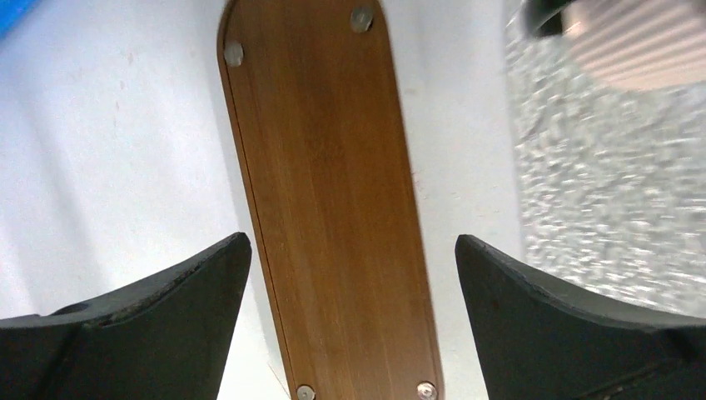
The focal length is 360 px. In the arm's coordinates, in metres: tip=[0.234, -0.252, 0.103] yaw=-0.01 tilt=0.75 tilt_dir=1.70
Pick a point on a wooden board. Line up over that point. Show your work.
Wooden board: at (312, 87)
Where the gripper would land: (366, 219)
Error right in the picture ≈ -0.031 m
Error up in the picture ≈ 0.076 m
Picture right, in the arm's axes = (cos(yaw), sin(yaw)) = (cos(-0.01), sin(-0.01)) = (1.000, -0.010)
Picture up, in the arm's axes = (-sin(yaw), cos(yaw)) = (0.010, 1.000)
Move = error right × picture right + error up × picture up = -0.031 × (1.000, -0.010) + 0.076 × (0.010, 1.000) = (-0.030, 0.076) m
Target = tip + move = (0.234, -0.252) + (-0.030, 0.076) = (0.204, -0.176) m
Length of the move = √((-0.030)² + 0.076²) = 0.082 m
Lined up before the move (within 0.02 m)? 0.082 ≥ 0.02, so no
